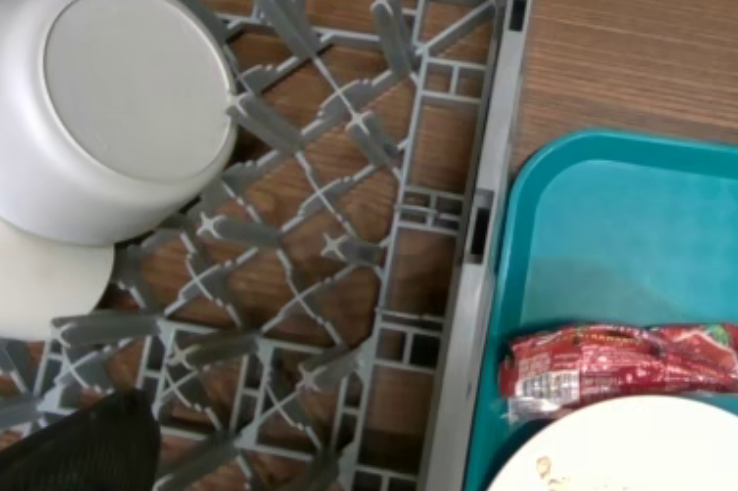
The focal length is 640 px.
Input: Suppose the robot picks up the red wrapper at column 572, row 366, then the white cup at column 77, row 81. Which way does its hand move between the picks, right or left?
Output: Left
Input: After rotating this photo by 360 degrees, is the red wrapper at column 572, row 366 to the left or right of the white cup at column 77, row 81?
Output: Right
Input: If the plate at column 633, row 476 were knocked straight sideways toward the closer of the photo's left and right edges, which edge would it head for, left or right?
Output: Right
Input: If this picture were projected onto a translucent screen, which side would the plate at column 633, row 476 be on for someone watching from behind it: left or right?
Output: Left
